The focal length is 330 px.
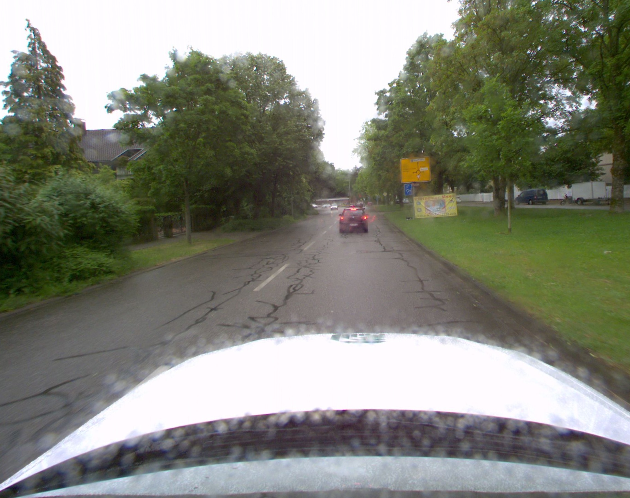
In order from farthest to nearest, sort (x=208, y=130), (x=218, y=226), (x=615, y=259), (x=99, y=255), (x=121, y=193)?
1. (x=218, y=226)
2. (x=208, y=130)
3. (x=121, y=193)
4. (x=99, y=255)
5. (x=615, y=259)

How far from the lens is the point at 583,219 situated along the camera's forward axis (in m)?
14.2

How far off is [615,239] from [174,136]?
1568 centimetres

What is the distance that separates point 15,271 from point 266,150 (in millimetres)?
14670

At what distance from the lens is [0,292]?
286 inches

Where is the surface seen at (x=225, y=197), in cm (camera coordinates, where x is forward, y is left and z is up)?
(3027, 777, 457)

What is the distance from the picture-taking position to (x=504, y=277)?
578cm

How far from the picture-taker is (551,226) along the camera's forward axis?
12.7m

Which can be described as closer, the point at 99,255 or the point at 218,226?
the point at 99,255

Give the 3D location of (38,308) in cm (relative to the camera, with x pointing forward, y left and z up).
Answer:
(706, 507, -103)

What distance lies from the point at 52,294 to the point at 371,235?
1344 cm

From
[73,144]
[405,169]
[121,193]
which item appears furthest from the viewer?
[405,169]

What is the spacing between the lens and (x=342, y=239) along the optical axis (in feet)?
51.9

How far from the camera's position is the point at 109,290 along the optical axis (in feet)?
26.7

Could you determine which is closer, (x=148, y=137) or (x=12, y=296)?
(x=12, y=296)

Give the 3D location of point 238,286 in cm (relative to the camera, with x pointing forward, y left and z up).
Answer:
(710, 149, -70)

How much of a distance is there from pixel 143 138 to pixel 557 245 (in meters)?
16.5

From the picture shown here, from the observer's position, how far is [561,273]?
18.4 feet

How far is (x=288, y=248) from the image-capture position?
13.2 meters

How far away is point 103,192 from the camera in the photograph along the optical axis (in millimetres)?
9506

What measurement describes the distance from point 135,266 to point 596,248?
12666 millimetres

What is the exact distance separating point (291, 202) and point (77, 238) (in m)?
30.2

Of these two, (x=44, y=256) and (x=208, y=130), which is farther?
(x=208, y=130)
